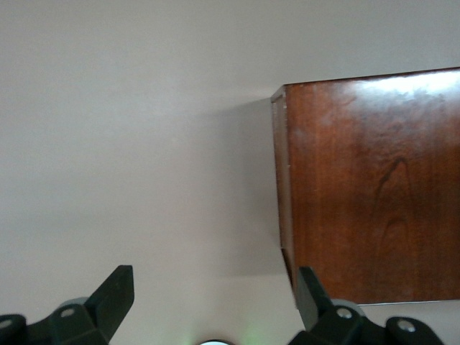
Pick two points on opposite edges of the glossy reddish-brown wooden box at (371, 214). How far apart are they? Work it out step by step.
Real size: about 33.6 cm
Opposite edges: (365, 77), (375, 301)
Apparent size = sqrt((375 - 365)^2 + (301 - 77)^2) = 224 px
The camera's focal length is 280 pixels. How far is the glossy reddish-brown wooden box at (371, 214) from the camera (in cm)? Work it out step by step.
Depth = focal length * real size / apparent size = 280 * 33.6 / 224 = 42.0 cm
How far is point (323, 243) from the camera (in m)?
0.417
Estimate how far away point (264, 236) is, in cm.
64.3
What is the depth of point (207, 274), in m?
0.668
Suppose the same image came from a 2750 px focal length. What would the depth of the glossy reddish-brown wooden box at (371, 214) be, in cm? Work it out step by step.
Depth = focal length * real size / apparent size = 2750 * 33.6 / 224 = 412.5 cm
